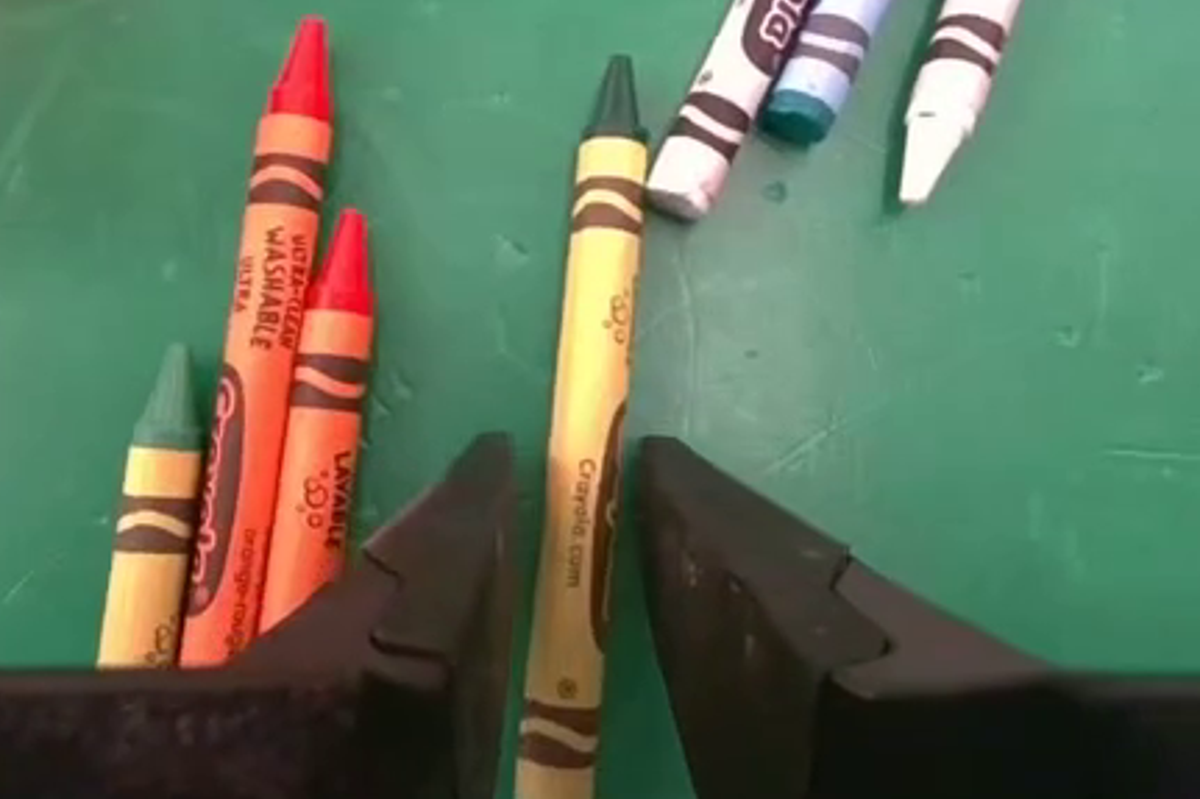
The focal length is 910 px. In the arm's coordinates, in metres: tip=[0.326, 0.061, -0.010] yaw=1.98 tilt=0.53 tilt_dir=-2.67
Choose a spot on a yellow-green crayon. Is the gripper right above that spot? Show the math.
Yellow-green crayon: at (580, 402)
Going straight down, the gripper lands at: (581, 480)
Gap right in the image ≈ 0.000 m
Gap up in the image ≈ 0.009 m
Image right, in the arm's axes = (cos(yaw), sin(yaw)) = (cos(1.98), sin(1.98)) = (-0.398, 0.917)
Image up, in the arm's axes = (-sin(yaw), cos(yaw)) = (-0.917, -0.398)
Move = gap right × image right + gap up × image up = 0.000 × (-0.398, 0.917) + 0.009 × (-0.917, -0.398) = (-0.008, -0.004) m
Target = tip + move = (0.326, 0.061) + (-0.008, -0.004) = (0.318, 0.057) m
Distance to move = √((-0.008)² + (-0.004)²) = 0.009 m
Lined up (within 0.02 m)? 0.009 < 0.02, so yes
